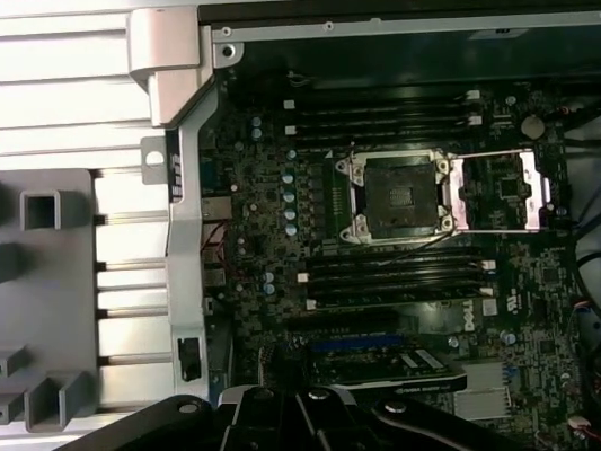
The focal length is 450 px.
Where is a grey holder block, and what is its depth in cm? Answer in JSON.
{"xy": [63, 394], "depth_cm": 33.1}
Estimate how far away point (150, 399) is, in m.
0.376
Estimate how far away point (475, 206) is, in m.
0.367
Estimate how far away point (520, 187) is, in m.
0.368
